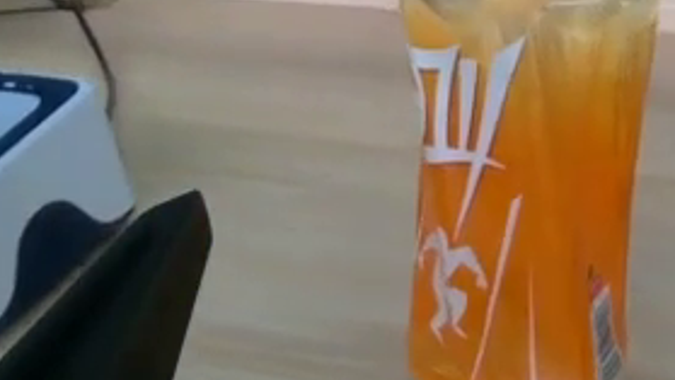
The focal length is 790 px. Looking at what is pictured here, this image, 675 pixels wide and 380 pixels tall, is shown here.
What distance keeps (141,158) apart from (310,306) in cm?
16.0

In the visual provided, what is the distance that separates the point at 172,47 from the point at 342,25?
117mm

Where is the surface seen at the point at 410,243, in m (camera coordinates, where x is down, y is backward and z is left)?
(0.024, -0.341, -0.032)

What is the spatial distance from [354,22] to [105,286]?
19.40 inches

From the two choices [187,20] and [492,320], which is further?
[187,20]

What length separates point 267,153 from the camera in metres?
0.42

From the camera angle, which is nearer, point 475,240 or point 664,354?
point 475,240

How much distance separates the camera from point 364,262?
0.33 meters

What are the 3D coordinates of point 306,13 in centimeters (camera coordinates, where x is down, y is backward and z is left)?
(-12.9, -60.3, 2.0)

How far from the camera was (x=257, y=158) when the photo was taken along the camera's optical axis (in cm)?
41.8

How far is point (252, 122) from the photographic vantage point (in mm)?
455

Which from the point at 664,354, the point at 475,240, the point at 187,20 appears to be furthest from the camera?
the point at 187,20

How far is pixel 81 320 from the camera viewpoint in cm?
9.6

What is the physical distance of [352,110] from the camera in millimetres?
459

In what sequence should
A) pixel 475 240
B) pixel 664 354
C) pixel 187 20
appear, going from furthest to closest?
pixel 187 20
pixel 664 354
pixel 475 240

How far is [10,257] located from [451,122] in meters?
0.20

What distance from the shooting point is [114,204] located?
36.7cm

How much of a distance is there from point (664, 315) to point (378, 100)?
23.0 cm

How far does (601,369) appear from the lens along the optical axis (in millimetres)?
222

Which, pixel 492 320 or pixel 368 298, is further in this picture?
pixel 368 298

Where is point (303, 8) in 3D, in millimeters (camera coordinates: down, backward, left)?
(-134, -610, 22)

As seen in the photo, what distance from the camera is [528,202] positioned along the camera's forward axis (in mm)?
188

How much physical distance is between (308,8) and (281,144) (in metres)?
0.21
